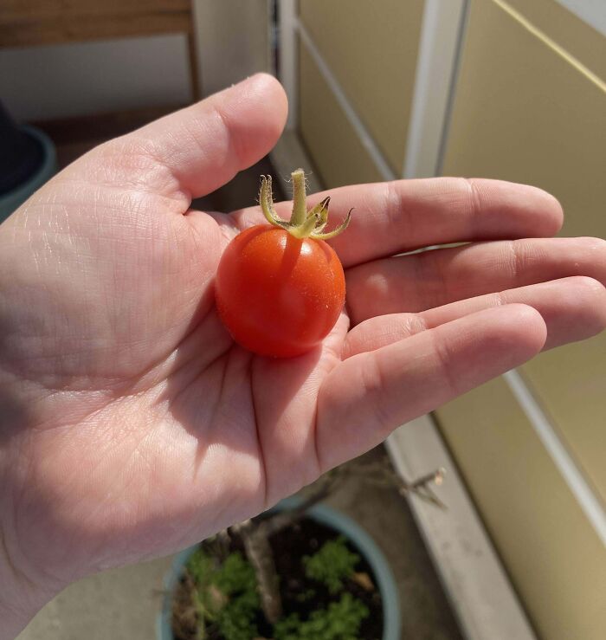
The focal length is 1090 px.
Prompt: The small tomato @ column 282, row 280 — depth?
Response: Approximately 0.236 metres.

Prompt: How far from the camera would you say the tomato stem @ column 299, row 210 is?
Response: Approximately 0.241 metres.

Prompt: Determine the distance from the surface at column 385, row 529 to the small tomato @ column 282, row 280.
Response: Approximately 0.141 metres.

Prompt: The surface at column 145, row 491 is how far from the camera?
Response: Approximately 0.237 metres.

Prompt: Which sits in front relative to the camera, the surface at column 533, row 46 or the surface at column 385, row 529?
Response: The surface at column 533, row 46.

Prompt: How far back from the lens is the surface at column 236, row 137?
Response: Approximately 0.263 metres.

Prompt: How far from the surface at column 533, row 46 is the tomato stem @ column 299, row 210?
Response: Approximately 0.071 metres.

